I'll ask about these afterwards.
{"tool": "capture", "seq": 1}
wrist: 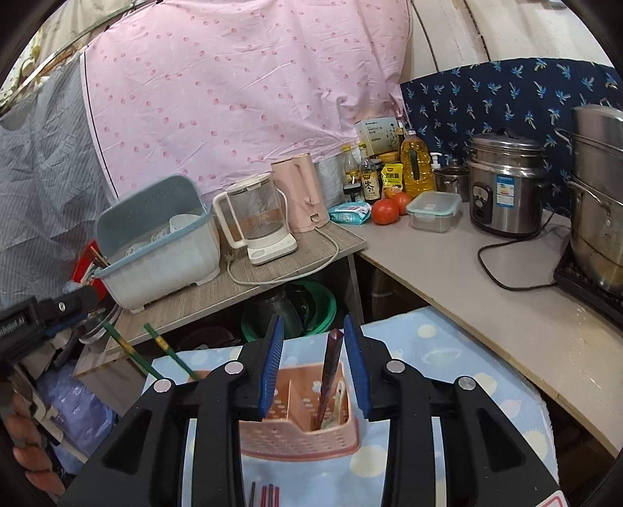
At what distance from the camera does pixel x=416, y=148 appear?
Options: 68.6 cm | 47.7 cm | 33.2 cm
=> 68.6 cm
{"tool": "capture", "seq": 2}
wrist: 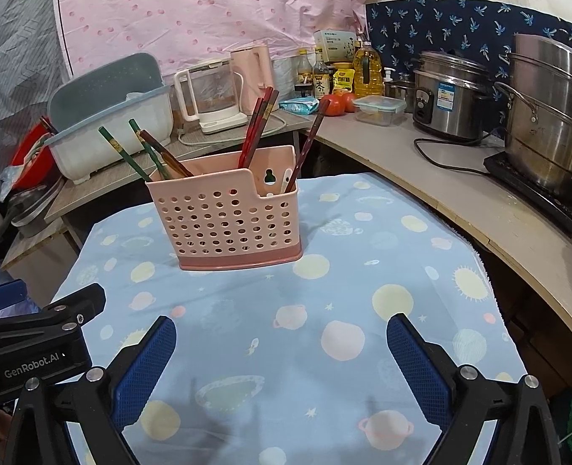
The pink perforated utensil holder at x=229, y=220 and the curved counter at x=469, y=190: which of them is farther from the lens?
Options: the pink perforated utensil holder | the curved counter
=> the curved counter
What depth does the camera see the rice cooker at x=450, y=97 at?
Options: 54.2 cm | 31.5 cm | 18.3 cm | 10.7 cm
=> 54.2 cm
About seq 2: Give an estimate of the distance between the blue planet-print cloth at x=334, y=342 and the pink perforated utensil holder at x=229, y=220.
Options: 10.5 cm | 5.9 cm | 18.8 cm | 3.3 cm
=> 18.8 cm
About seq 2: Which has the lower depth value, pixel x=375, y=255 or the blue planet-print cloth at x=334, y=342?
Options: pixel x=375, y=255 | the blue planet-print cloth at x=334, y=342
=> the blue planet-print cloth at x=334, y=342
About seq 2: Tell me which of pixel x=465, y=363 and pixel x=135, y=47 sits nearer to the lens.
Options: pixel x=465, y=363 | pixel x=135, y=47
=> pixel x=465, y=363
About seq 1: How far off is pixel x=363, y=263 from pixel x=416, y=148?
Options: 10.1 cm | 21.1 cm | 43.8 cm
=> 43.8 cm
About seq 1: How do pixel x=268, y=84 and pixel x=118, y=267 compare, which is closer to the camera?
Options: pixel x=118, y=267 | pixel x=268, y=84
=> pixel x=118, y=267
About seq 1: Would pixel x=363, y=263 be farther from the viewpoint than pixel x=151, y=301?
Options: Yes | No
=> Yes
